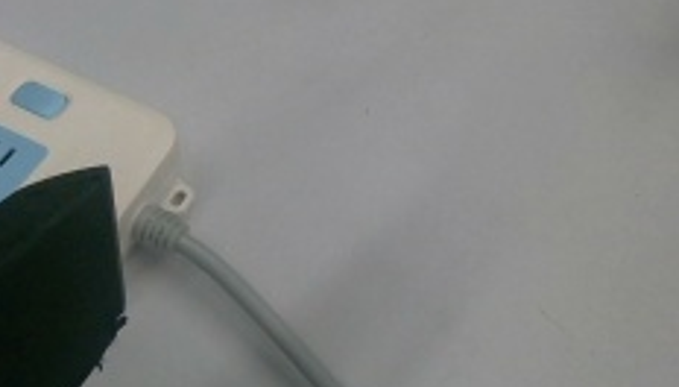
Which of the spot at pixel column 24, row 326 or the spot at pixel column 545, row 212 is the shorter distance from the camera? the spot at pixel column 24, row 326
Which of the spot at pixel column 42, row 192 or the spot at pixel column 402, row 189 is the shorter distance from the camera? the spot at pixel column 42, row 192
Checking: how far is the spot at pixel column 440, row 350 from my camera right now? roughly 23.4 cm
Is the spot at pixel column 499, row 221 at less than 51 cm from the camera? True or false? true
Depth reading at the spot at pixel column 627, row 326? roughly 25.0 cm
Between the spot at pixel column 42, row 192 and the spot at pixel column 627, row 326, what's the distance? roughly 23.4 cm
